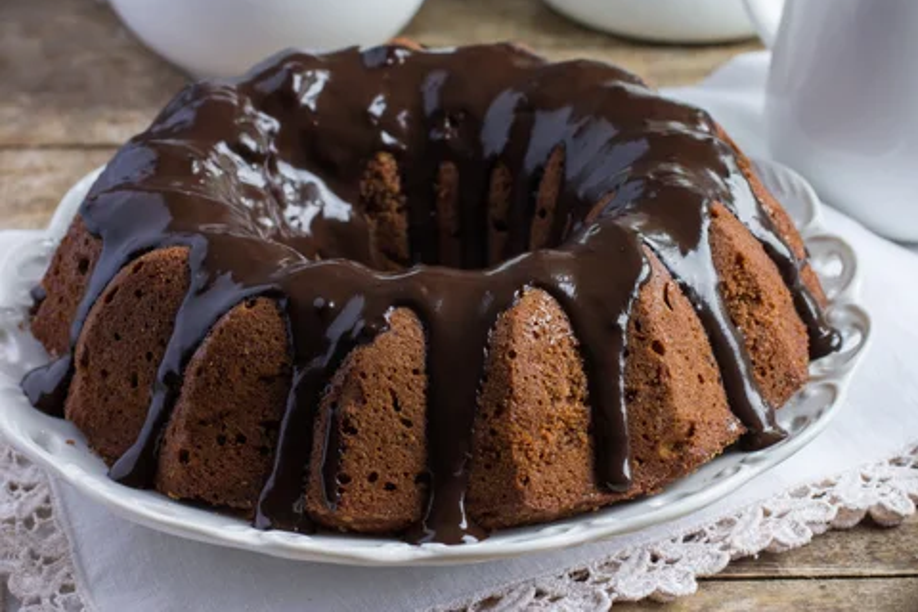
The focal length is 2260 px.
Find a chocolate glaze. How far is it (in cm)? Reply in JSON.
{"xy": [327, 262], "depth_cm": 54.3}
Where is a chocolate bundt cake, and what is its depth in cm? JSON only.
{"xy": [425, 297], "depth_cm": 53.4}
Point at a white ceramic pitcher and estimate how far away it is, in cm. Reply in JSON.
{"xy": [915, 50], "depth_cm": 64.3}
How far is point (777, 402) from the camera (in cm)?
57.3
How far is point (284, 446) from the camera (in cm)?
53.2
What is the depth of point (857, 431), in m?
0.597
